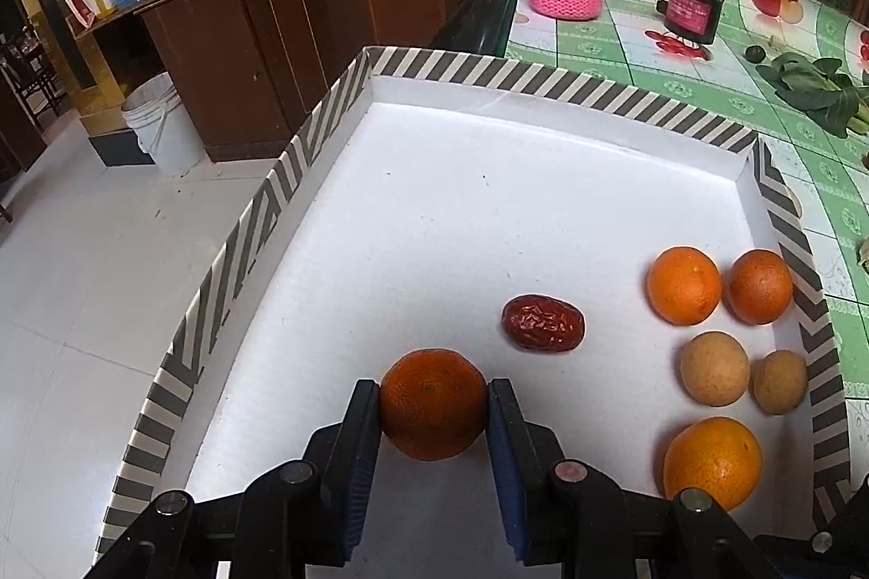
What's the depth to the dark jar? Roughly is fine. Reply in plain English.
The z-distance from the camera to the dark jar is 11 in.
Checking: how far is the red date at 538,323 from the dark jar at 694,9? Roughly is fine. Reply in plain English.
The estimated distance from the dark jar at 694,9 to the red date at 538,323 is 15 in.
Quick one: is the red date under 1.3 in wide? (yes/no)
yes
